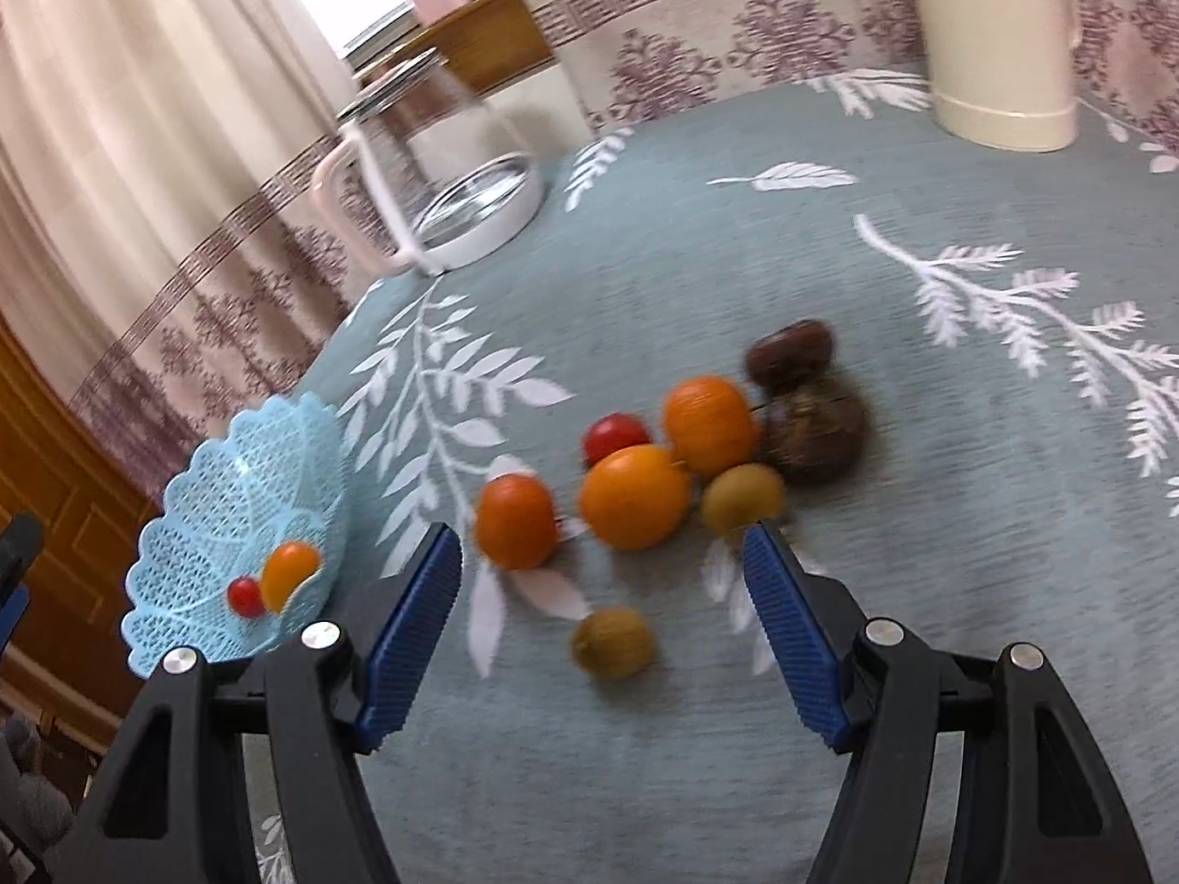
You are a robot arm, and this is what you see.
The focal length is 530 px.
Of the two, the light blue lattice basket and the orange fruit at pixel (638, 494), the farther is the light blue lattice basket.
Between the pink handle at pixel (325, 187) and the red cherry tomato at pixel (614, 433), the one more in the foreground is the red cherry tomato.
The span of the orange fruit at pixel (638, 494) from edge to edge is forty millimetres.
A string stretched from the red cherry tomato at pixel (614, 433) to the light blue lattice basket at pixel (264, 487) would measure two hundred seventy-eight millimetres.
